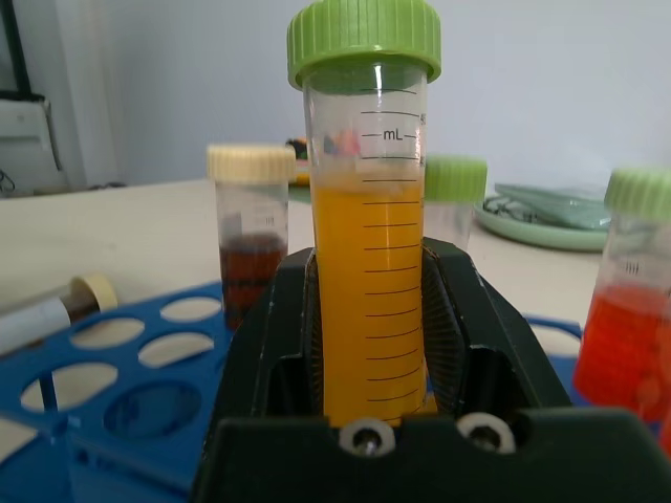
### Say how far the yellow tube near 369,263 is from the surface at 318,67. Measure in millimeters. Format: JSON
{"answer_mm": 42}

